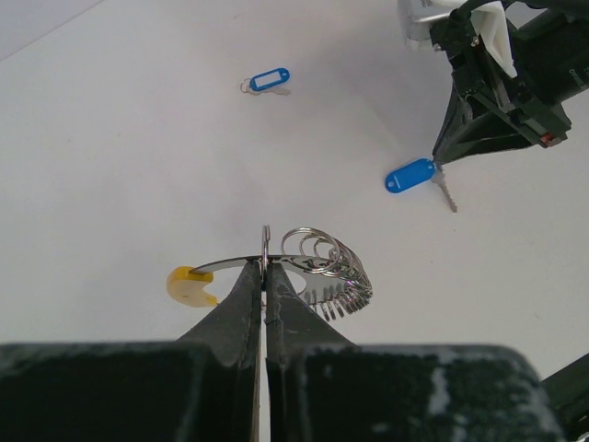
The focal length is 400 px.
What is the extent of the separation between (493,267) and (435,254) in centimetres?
4.9

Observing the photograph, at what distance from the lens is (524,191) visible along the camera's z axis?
379 millimetres

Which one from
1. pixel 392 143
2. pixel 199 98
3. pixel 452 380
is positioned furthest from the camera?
pixel 199 98

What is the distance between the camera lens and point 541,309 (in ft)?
1.11

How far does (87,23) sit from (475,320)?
63.3 centimetres

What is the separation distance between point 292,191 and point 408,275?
0.14 m

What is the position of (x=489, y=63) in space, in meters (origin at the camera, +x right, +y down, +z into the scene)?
(0.118, -0.096, 0.249)

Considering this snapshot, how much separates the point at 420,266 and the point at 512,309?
0.264 feet

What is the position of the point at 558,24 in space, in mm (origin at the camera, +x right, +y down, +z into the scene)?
(156, -117, 245)

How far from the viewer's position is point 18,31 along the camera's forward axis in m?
0.55

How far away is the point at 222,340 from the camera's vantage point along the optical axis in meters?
0.08

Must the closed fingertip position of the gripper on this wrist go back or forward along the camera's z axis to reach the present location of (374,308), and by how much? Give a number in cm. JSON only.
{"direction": "forward", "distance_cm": 21.0}

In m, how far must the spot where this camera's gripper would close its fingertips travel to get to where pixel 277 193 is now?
0.27

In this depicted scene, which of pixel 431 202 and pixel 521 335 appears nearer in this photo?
pixel 521 335

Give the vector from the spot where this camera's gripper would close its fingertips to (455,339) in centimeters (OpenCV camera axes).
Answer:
(14.6, 8.1, 19.1)

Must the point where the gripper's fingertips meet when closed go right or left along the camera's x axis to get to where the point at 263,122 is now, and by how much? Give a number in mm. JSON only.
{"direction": "left", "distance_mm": 24}

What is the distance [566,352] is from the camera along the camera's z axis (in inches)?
12.80

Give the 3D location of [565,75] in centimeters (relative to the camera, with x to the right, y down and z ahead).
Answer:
(16.4, -8.8, 25.0)

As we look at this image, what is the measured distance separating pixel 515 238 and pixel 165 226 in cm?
34.1

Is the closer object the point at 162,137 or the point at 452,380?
the point at 452,380

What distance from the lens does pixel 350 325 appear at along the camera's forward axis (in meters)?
0.36

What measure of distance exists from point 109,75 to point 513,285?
0.53 metres

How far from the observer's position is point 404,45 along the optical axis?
1.521 ft

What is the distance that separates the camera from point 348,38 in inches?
18.89

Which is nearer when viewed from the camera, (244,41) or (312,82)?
(312,82)

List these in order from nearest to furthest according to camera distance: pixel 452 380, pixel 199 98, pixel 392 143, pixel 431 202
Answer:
pixel 452 380
pixel 431 202
pixel 392 143
pixel 199 98

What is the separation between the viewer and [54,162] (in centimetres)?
47.8
